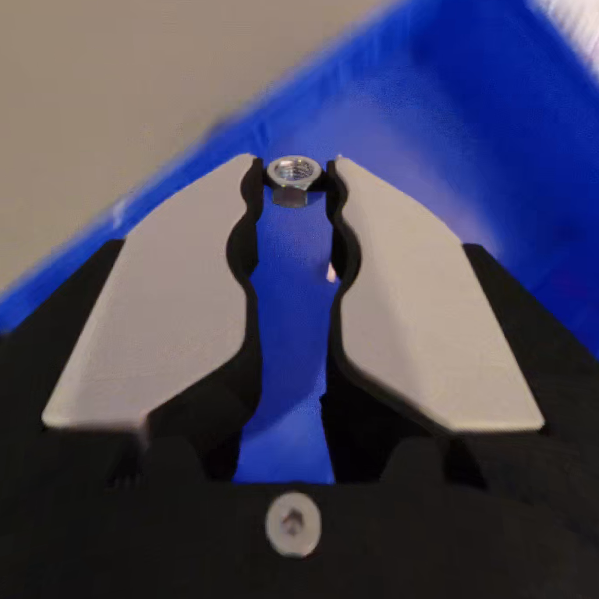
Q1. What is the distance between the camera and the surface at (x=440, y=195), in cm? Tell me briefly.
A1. 30.6 centimeters or so.

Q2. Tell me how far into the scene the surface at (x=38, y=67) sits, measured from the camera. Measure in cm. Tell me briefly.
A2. Close to 25.3 centimeters.

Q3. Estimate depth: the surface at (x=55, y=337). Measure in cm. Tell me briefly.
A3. Roughly 7.6 centimeters from the viewpoint.

